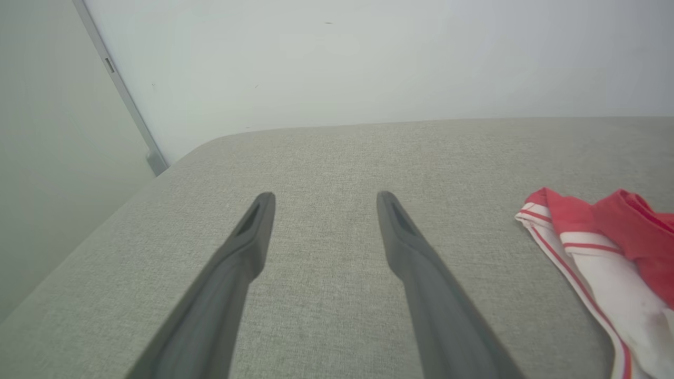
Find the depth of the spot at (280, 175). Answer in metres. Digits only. 0.348
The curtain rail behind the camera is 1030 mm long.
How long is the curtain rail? 1030 mm long
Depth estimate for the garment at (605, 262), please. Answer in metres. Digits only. 0.167
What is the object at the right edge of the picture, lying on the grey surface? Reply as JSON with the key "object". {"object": "red and white cloth"}
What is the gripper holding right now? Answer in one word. Nothing
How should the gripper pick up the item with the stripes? Pinch a raised fold and lift gently.
